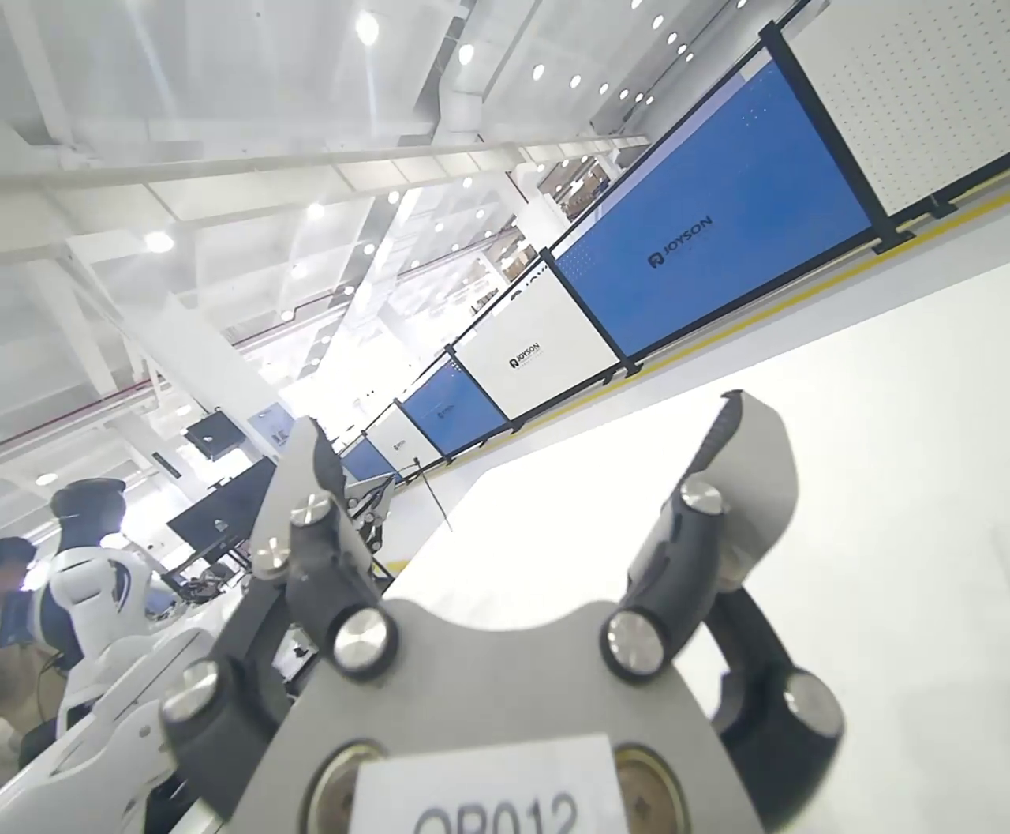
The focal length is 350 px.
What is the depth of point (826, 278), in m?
1.59
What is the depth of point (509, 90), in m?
4.46
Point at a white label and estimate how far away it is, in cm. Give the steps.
Location: (559, 786)
Endpoints: (357, 784), (617, 784)
Apparent span = 617 - 357 = 260 px
True span ≈ 3.2 cm
Depth = focal length · true span / apparent span = 350 · 3.2 / 260 = 4.3 cm
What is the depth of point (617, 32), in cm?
472.6
